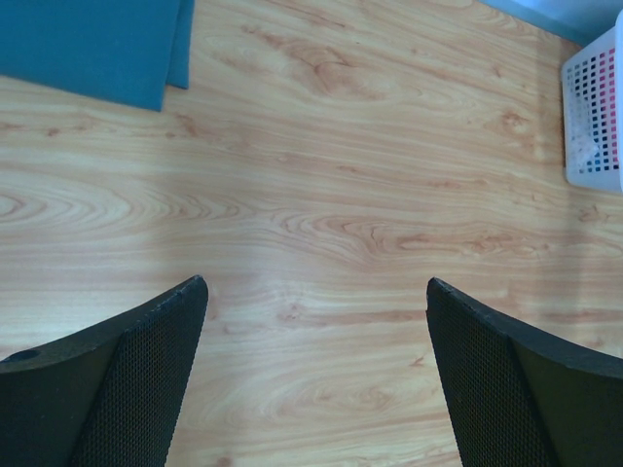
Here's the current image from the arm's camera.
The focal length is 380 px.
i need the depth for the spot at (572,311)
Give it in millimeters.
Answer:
634 millimeters
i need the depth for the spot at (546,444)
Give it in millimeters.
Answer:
71 millimeters
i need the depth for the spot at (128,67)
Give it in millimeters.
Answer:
324 millimeters
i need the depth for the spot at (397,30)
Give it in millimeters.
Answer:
470 millimeters
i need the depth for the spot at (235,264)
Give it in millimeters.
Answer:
397 millimeters
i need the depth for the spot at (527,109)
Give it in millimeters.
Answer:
571 millimeters
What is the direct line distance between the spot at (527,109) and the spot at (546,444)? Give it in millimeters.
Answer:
615 millimeters
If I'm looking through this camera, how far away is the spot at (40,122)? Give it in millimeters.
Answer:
322 millimeters
